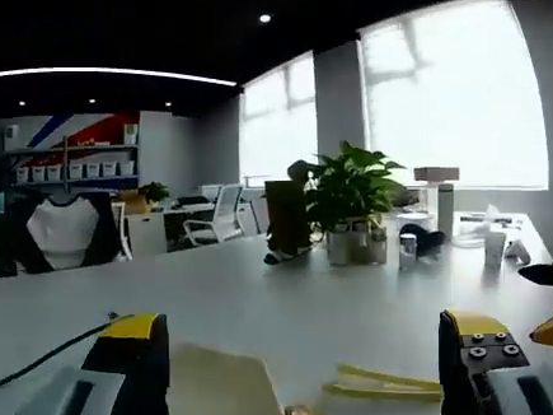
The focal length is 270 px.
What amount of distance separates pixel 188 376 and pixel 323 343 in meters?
0.20

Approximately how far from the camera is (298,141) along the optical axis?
3229 mm

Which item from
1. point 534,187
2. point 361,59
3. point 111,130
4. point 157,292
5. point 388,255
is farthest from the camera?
point 111,130

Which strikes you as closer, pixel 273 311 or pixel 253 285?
pixel 273 311

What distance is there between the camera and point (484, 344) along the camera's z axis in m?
0.06

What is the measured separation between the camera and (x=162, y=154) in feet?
15.08

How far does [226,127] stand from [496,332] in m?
4.69

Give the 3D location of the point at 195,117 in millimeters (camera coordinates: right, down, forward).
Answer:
(-1692, -1797, 5066)

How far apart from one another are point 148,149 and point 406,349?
500.0 centimetres

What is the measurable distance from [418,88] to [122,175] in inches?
176.99

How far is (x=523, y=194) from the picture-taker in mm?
1407

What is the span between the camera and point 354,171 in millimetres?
794

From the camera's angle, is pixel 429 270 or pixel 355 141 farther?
pixel 355 141

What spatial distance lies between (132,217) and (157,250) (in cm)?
40.8

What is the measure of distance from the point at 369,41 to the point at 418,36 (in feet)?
1.88

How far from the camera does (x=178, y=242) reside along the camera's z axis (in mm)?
2704

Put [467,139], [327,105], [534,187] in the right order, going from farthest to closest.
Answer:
[327,105] > [467,139] > [534,187]

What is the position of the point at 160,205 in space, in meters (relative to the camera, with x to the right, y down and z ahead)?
(-1.301, -0.012, 2.800)

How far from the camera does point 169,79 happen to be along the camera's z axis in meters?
3.85

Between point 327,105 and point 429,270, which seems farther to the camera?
point 327,105

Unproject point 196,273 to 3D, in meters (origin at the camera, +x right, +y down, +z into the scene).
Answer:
(-0.233, 0.188, 0.731)

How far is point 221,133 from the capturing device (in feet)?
14.99

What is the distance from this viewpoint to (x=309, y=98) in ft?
9.90
